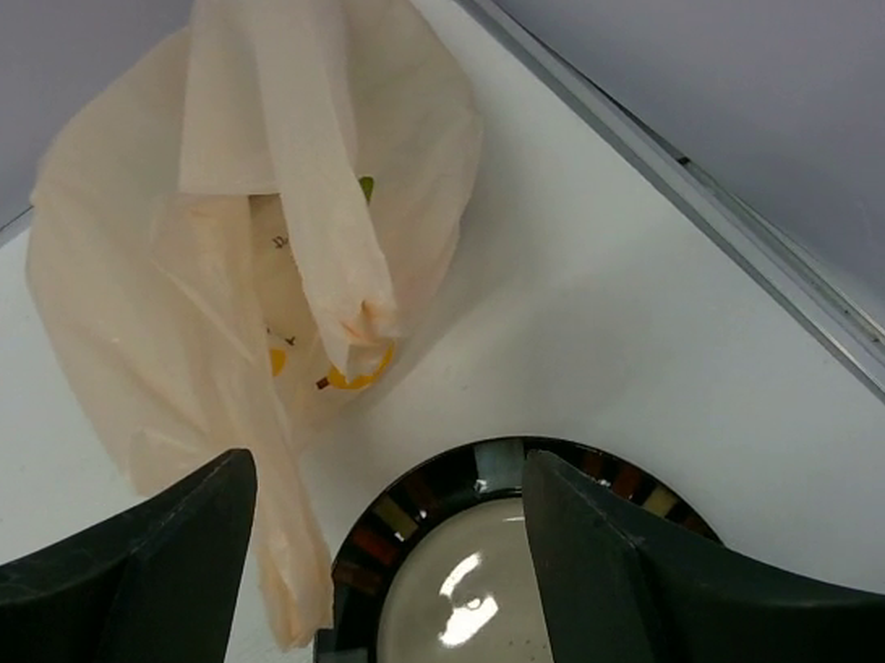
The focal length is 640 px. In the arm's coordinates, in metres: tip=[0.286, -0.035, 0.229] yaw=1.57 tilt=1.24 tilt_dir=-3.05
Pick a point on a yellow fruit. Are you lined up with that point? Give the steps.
Yellow fruit: pixel (359, 373)
Spot straight below the gripper: (506, 552)
Gap right in the picture ≈ -0.026 m
Gap up in the picture ≈ 0.045 m
Picture right, in the arm's axes = (cos(yaw), sin(yaw)) = (cos(1.57), sin(1.57)) = (0.001, 1.000)
Picture up, in the arm's axes = (-sin(yaw), cos(yaw)) = (-1.000, 0.001)
Move = gap right · picture right + gap up · picture up = -0.026 · (0.001, 1.000) + 0.045 · (-1.000, 0.001) = (-0.045, -0.026) m
Goal = tip + move = (0.286, -0.035) + (-0.045, -0.026) = (0.241, -0.061) m
Distance to move = √((-0.045)² + (-0.026)²) = 0.052 m
Lined up (within 0.02 m)? 0.052 ≥ 0.02, so no
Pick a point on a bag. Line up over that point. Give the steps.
Bag: pixel (166, 310)
Spot straight below the gripper: (506, 552)
Gap right in the picture ≈ -0.134 m
Gap up in the picture ≈ 0.101 m
Picture right, in the arm's axes = (cos(yaw), sin(yaw)) = (cos(1.57), sin(1.57)) = (0.001, 1.000)
Picture up, in the arm's axes = (-sin(yaw), cos(yaw)) = (-1.000, 0.001)
Move = gap right · picture right + gap up · picture up = -0.134 · (0.001, 1.000) + 0.101 · (-1.000, 0.001) = (-0.101, -0.134) m
Goal = tip + move = (0.286, -0.035) + (-0.101, -0.134) = (0.185, -0.169) m
Distance to move = √((-0.101)² + (-0.134)²) = 0.168 m
Lined up before the move (within 0.02 m)? 0.168 ≥ 0.02, so no
